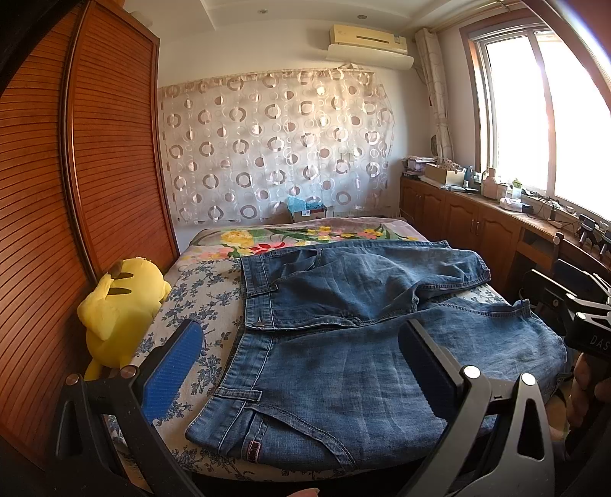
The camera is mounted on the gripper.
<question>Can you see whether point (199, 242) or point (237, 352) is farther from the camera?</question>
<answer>point (199, 242)</answer>
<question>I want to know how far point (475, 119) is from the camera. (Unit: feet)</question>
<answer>4.3</answer>
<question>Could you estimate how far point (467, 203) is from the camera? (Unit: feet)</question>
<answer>4.4</answer>
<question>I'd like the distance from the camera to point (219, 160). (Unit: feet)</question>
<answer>6.3</answer>
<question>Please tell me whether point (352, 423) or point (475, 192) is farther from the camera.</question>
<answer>point (475, 192)</answer>
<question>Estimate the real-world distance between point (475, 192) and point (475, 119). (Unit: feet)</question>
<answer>2.2</answer>
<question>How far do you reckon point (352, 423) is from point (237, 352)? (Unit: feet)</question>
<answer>0.6</answer>
